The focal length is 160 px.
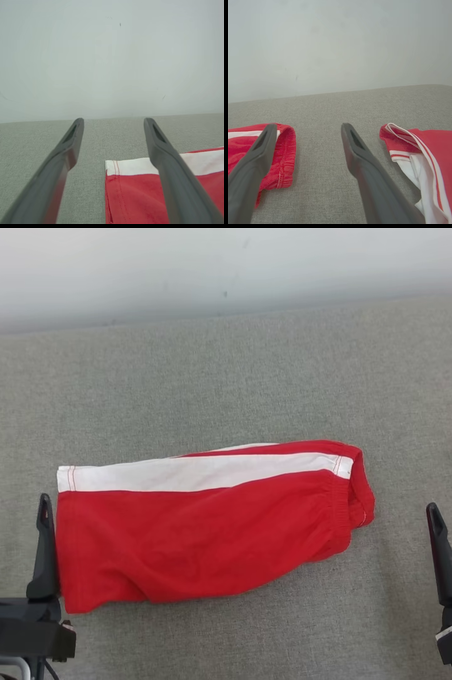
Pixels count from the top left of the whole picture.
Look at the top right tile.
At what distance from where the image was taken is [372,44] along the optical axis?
0.50 m

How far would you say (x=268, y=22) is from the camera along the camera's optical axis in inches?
16.88

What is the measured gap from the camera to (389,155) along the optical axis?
9.00 inches

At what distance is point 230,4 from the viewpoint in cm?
39.2

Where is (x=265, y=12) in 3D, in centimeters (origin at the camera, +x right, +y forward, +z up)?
(-20.3, 41.5, 27.5)

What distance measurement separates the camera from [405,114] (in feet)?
1.03

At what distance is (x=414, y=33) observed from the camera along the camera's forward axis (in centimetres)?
49.1

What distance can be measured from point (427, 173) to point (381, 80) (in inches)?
16.31

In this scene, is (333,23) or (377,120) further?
(333,23)

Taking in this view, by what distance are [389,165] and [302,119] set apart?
0.17 metres

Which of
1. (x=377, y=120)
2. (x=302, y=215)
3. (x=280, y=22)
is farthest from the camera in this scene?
(x=280, y=22)

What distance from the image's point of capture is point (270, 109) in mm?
340

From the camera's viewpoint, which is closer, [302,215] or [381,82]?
[302,215]

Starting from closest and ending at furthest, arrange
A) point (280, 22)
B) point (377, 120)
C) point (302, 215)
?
point (302, 215)
point (377, 120)
point (280, 22)

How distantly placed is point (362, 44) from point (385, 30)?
7.2cm

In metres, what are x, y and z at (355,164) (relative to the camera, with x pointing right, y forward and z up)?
(0.007, 0.081, -0.026)

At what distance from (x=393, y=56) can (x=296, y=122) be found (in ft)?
1.25

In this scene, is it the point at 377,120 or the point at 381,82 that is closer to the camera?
the point at 377,120

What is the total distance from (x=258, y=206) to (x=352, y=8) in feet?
1.59

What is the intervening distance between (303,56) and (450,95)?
38.9 cm

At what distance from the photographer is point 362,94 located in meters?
0.40

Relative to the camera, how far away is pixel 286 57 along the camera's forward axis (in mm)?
486
